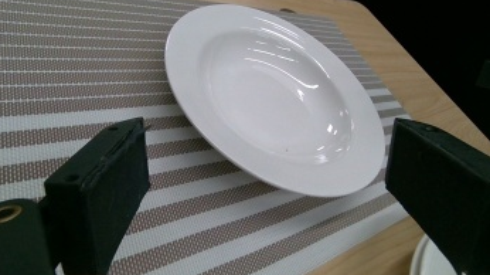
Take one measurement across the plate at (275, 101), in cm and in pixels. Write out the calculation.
Real size ≈ 19.9 cm
Opposite edges: (187, 14), (361, 188)
Size in pixels = √((361 - 187)² + (188 - 14)²) = 246 px
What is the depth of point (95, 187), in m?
0.07
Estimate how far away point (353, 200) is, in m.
0.26
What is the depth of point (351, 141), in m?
0.26
